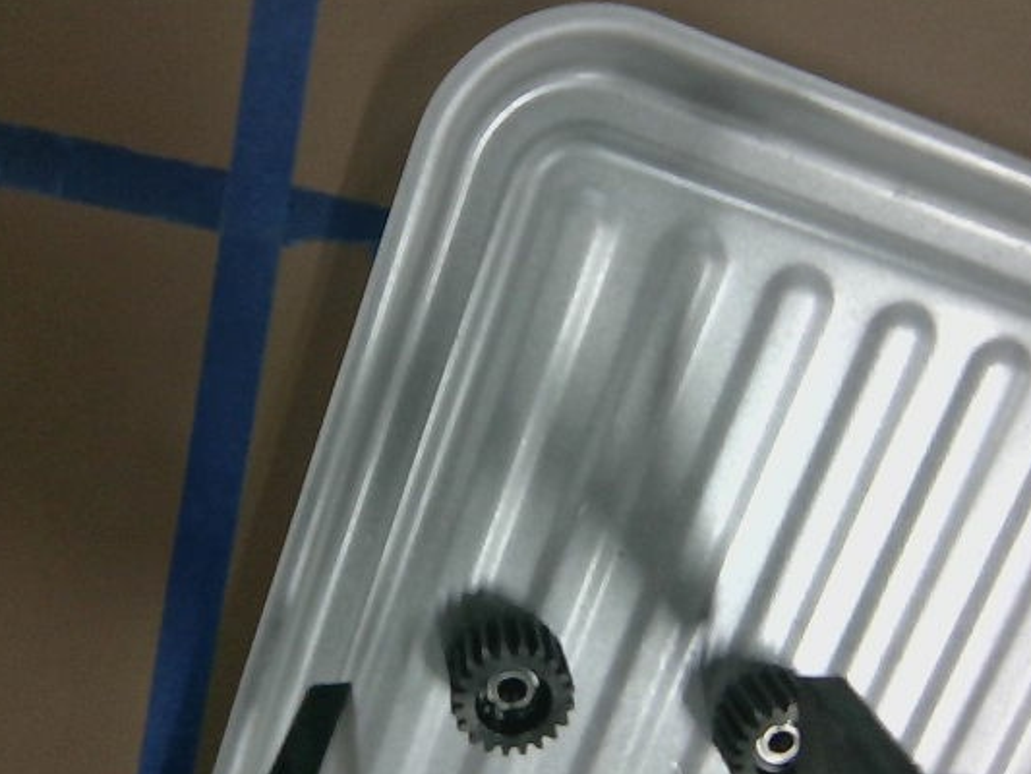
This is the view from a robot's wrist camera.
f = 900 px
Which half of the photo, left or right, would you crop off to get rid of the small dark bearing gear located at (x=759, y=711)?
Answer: right
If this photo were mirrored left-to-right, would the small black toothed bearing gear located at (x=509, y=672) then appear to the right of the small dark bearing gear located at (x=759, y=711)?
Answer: yes
